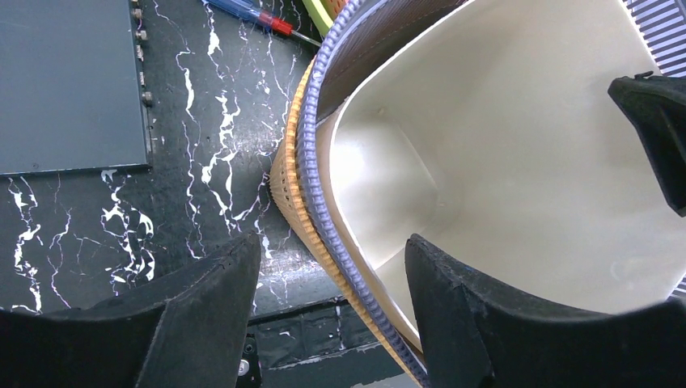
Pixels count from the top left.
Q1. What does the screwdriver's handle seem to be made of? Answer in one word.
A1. Plastic

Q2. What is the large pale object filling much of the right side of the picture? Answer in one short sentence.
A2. It is an open, empty white container.

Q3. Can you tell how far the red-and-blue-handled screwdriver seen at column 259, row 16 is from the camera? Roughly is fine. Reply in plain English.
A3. Approximately 429 mm.

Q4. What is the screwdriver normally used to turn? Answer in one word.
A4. Screws

